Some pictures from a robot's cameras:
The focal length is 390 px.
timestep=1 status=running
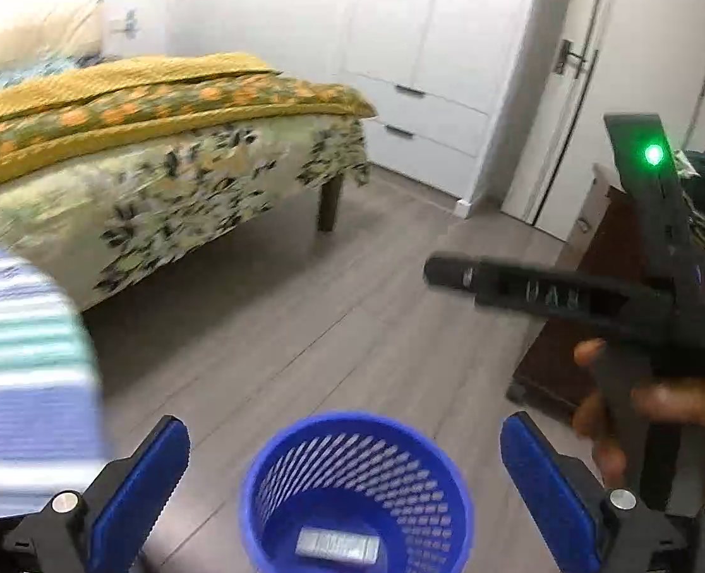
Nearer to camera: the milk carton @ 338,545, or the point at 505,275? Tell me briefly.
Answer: Closer: the point at 505,275
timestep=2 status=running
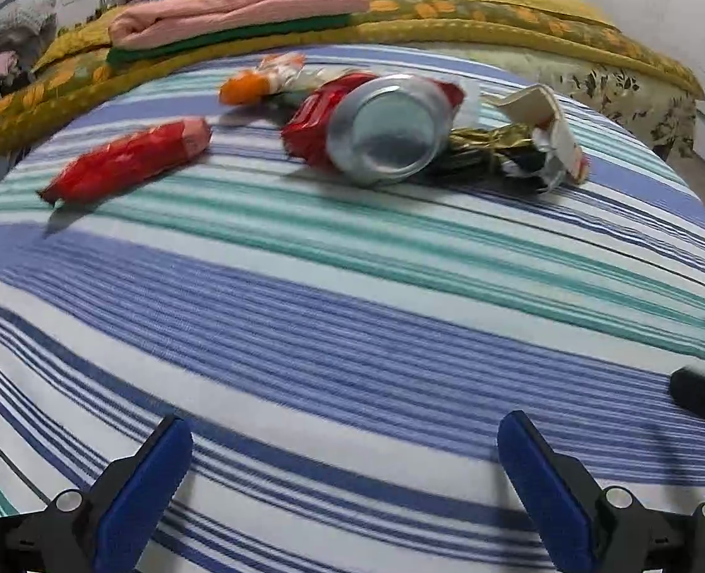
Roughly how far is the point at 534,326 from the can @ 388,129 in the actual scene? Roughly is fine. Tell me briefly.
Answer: Looks like 12 cm.
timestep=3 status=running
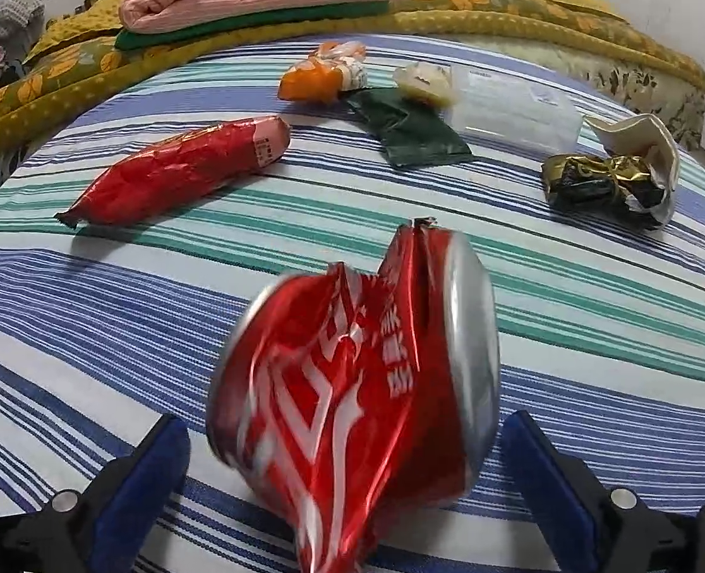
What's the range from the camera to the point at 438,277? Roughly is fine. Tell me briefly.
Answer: I'd estimate 7 cm.
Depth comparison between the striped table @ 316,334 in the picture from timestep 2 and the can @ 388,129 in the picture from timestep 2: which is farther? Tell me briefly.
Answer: The can is more distant.
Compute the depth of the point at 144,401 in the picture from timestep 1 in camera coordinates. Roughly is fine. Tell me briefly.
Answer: Roughly 65 cm.
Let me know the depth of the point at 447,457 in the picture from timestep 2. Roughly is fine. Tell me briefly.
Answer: About 11 cm from the camera.
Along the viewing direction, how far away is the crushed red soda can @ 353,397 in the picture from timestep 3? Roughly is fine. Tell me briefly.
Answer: Approximately 7 cm.
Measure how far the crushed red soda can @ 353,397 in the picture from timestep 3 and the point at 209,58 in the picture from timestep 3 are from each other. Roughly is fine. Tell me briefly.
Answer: That's roughly 42 cm.
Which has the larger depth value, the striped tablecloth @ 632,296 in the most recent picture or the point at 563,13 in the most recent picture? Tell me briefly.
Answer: The farther one is the point at 563,13 in the most recent picture.
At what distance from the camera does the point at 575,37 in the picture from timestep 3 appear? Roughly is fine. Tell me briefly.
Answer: Maybe 52 cm.
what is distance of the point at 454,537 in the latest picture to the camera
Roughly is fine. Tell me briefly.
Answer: Around 9 cm.
